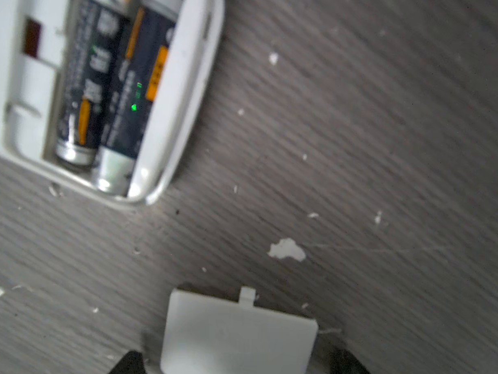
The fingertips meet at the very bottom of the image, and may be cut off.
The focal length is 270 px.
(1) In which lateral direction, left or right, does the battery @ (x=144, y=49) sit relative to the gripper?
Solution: Left.
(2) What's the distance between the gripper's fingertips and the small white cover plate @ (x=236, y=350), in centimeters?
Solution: Roughly 0.5cm.
